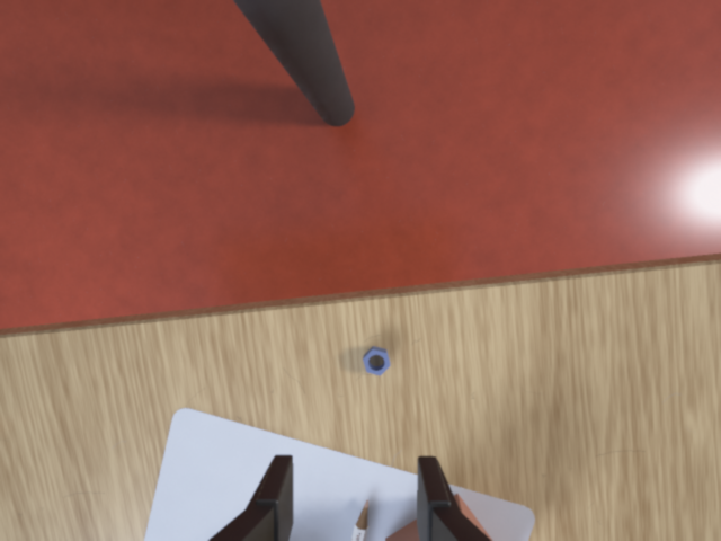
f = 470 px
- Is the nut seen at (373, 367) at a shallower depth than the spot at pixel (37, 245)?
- yes
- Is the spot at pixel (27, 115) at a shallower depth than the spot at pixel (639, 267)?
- no
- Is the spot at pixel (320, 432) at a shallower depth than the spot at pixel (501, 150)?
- yes
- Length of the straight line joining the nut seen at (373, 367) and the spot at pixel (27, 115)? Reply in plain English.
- I get 134.7 cm.
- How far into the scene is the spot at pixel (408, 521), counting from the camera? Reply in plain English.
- Looks like 33.3 cm.
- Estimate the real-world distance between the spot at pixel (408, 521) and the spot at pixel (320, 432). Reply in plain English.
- That's roughly 8.8 cm.
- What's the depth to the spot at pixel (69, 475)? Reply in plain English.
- 34.4 cm.
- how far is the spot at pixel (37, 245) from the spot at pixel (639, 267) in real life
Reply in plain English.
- I get 142.8 cm.
